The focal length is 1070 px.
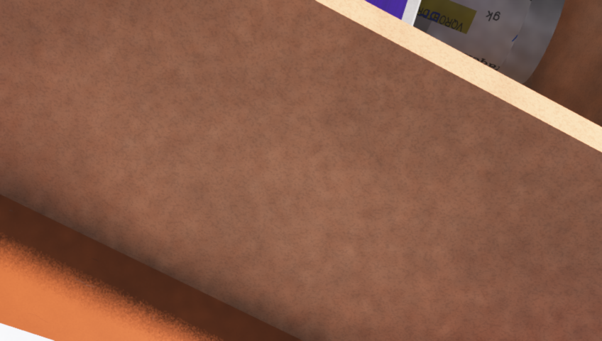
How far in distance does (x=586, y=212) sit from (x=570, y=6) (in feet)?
1.077

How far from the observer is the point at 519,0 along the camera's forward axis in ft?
1.627

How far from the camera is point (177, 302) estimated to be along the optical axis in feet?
1.557

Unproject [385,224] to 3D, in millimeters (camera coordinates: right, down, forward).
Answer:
(34, 22, 429)

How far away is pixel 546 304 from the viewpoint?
438 mm

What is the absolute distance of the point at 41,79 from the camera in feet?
1.378

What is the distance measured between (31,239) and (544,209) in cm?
21.8

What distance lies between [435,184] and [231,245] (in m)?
0.099

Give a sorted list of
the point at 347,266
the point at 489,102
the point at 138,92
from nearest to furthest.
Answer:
the point at 489,102 < the point at 138,92 < the point at 347,266

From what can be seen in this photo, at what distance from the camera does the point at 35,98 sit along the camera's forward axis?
42.7 cm

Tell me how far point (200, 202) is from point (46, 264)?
0.074m

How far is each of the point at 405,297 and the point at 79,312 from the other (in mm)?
138

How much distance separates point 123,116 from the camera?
0.423 meters

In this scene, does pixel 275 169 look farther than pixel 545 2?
No

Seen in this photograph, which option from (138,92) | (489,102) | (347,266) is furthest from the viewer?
(347,266)

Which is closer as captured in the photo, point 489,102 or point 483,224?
point 489,102

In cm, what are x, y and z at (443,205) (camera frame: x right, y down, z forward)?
(5.5, 1.4, 41.5)

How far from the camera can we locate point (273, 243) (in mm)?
452

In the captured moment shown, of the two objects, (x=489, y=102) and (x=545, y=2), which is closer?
(x=489, y=102)

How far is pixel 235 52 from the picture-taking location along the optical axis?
1.275 feet

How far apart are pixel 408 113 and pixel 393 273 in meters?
0.086

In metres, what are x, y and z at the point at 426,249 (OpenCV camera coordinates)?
(0.051, 0.032, 0.433)

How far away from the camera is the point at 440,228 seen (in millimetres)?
423
